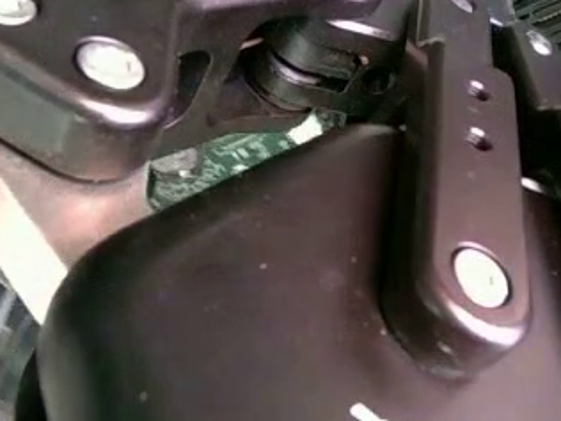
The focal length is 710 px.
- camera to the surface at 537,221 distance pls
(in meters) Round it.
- 0.08 m.
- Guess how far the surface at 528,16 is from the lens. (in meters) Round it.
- 0.20 m, roughly.
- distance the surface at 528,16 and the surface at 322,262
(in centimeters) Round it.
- I'd say 17 cm.
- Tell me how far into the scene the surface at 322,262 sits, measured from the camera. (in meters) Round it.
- Roughly 0.06 m.
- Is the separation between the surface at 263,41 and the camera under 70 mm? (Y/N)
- N
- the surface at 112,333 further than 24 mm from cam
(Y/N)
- Y
